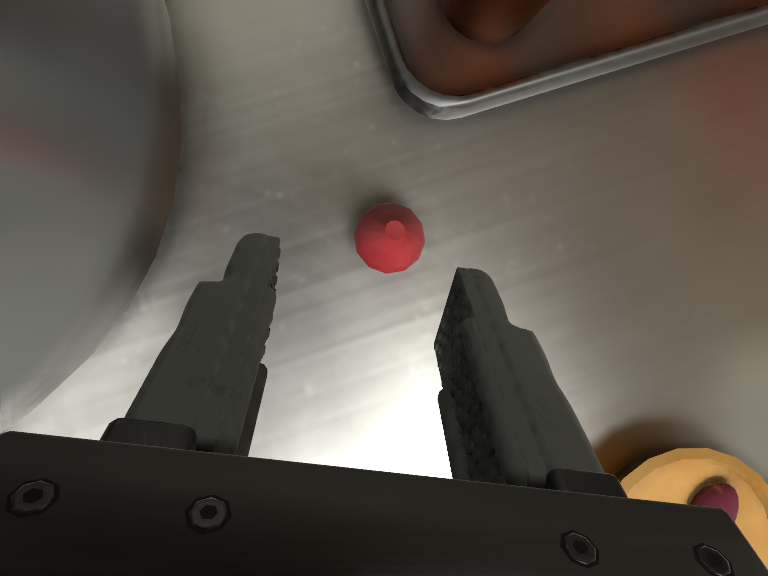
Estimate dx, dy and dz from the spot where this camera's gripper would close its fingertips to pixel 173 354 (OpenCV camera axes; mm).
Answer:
(-31, 10, -61)

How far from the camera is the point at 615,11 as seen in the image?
246mm

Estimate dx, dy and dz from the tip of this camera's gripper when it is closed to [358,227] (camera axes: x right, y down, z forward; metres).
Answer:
(-0.005, -0.028, 0.074)

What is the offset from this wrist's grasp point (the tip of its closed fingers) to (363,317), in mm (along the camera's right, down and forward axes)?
(-3, 12, 85)

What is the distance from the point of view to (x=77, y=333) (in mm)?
177

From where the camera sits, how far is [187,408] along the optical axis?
82mm

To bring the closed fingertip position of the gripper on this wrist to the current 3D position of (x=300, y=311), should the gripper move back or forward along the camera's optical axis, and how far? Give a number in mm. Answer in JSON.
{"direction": "forward", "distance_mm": 82}

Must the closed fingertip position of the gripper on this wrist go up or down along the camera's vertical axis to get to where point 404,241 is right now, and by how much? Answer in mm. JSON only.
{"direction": "up", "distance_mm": 20}

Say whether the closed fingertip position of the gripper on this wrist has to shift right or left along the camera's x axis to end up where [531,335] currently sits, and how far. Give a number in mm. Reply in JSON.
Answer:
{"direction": "right", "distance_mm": 41}

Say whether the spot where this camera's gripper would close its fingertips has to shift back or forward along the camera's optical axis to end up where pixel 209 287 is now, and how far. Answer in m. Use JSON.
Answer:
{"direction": "back", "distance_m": 0.040}

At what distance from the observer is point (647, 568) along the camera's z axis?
6.2cm

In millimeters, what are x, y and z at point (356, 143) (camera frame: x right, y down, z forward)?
(-13, -66, 240)

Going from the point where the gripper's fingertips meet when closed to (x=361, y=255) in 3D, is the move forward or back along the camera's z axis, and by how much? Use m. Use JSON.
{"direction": "forward", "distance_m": 0.076}

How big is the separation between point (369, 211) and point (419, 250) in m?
0.027

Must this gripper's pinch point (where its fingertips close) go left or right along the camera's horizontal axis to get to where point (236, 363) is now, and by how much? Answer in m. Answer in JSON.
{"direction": "left", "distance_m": 0.020}

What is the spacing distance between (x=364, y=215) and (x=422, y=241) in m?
0.027

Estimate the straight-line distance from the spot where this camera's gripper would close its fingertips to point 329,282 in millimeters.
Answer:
86

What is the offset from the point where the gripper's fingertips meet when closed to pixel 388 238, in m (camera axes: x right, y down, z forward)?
(0.008, -0.021, 0.055)

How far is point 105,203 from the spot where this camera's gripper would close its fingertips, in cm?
8.1

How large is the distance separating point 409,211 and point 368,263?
0.095 feet
